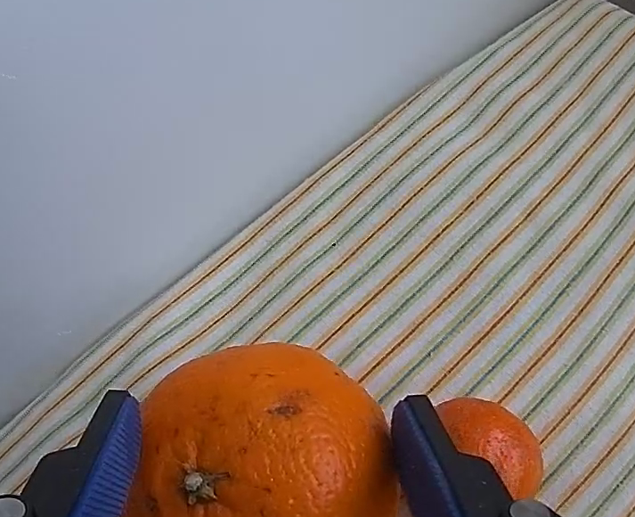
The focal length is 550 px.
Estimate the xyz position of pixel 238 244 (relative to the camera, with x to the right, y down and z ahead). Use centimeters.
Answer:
(-2.9, -0.5, 19.7)

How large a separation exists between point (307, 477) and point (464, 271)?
0.294ft

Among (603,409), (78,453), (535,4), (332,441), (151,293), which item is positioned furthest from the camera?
(535,4)

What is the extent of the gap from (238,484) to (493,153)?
14.2cm

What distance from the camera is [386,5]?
18.2 centimetres

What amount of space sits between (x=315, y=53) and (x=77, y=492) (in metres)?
0.152

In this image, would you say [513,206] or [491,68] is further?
[491,68]

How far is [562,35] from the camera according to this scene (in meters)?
0.207

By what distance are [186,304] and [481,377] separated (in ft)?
0.338

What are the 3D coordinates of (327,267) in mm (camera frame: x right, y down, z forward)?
(3, 3, 183)

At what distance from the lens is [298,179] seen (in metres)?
0.211

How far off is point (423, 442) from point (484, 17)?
0.189 metres

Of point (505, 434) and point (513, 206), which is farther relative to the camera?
point (513, 206)

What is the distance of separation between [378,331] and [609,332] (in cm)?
7.2

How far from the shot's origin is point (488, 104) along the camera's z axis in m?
0.199

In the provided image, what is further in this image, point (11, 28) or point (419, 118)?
point (419, 118)

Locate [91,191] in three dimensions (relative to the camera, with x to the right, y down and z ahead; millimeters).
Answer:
(-69, -21, 158)

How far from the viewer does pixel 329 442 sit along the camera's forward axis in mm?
109

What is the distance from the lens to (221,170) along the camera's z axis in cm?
18.6

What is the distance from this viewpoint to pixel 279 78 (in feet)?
0.575

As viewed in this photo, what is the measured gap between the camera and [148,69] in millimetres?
144

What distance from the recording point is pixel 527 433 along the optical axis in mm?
126

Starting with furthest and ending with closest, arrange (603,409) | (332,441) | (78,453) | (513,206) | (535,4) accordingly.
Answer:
(535,4), (513,206), (603,409), (332,441), (78,453)
